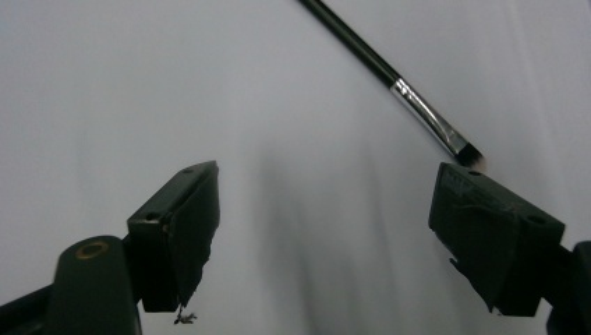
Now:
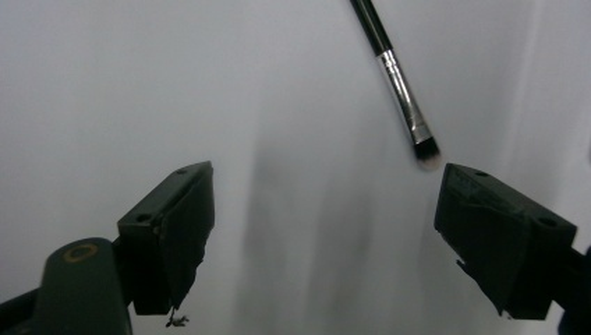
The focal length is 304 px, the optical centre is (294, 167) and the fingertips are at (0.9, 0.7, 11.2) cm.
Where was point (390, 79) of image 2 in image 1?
[409, 103]
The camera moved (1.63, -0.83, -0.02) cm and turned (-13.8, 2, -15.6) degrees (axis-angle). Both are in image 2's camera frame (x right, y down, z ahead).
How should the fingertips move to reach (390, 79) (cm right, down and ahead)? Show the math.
Same point in image 1: (409, 103)
Lens distortion: small
Without the rotation = (409, 103) rotated by (13.8, -2, 15.6) degrees = (429, 59)
Disparity in x = 429 - 390 = 39 px
Pixels from centre = 429 - 294 = 135 px
Depth = (focal length * move right - pixels from centre * move ahead) / disparity = (304 * 1.63 - 135 * (-0.02)) / 39 = (495.52 - (-2.7)) / 39 = 498.22 / 39 = 12.8 cm
Right of the camera = (x - centre x) * depth / focal length = (390 - 294) * 12.8 / 304 = 4.0 cm
Down from the camera = (y - centre y) * depth / focal length = (79 - 167) * 12.8 / 304 = -3.7 cm
Offset = (right, down, depth) - fingertips = (4.0, -3.7, 12.8) - (0.9, 0.7, 11.2) = (3.1, -4.4, 1.6) cm
Would the fingertips close on that exact spot? no
